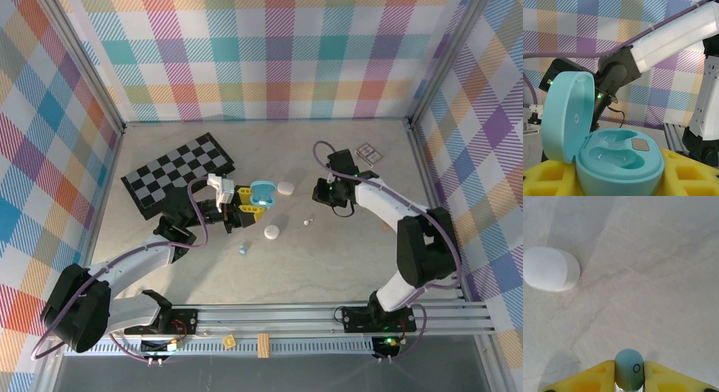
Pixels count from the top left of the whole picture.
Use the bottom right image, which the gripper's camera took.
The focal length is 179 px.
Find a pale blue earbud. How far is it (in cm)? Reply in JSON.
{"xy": [628, 369], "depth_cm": 8.4}
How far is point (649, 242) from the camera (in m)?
0.153
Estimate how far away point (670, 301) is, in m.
0.152
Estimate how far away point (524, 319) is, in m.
0.219
